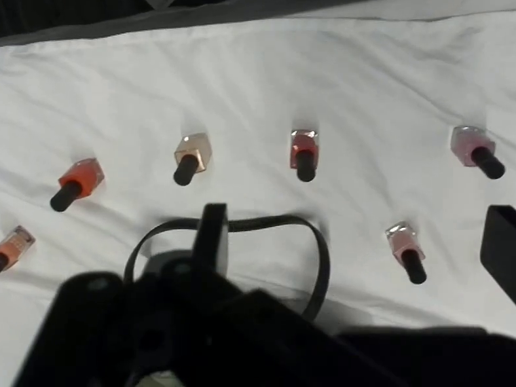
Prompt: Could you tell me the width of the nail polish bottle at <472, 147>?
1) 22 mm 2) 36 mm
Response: 2

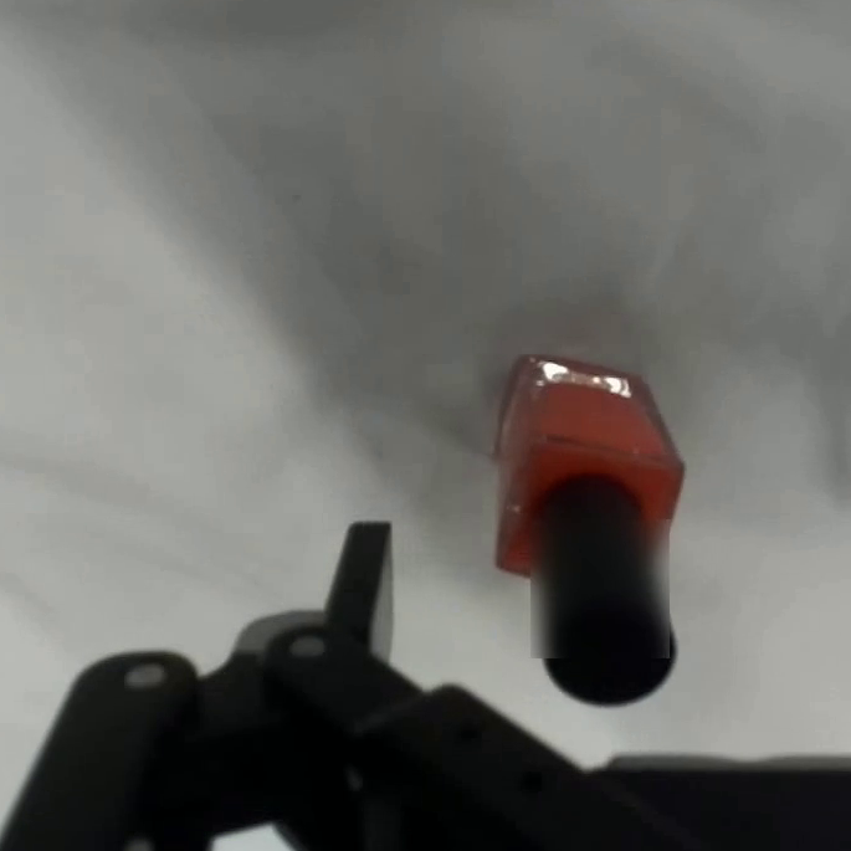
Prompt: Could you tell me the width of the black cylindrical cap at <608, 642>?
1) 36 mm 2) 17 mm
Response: 2

